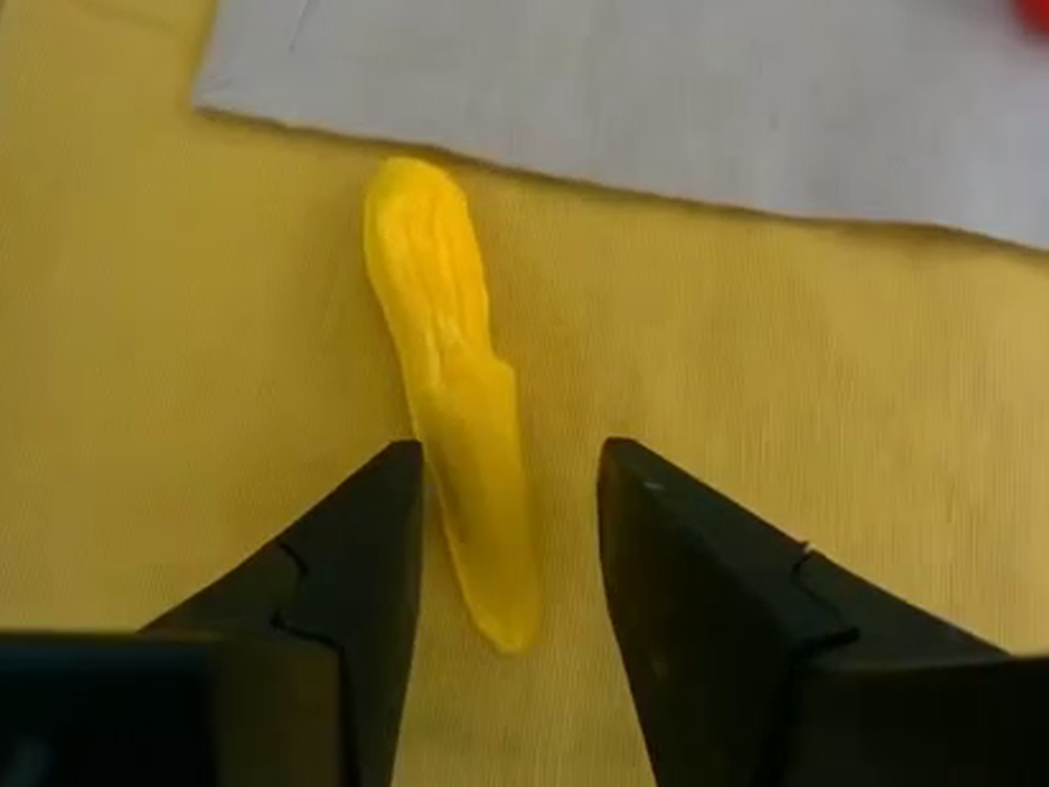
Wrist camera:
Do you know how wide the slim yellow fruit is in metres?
0.014 meters
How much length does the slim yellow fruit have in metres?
0.068 meters
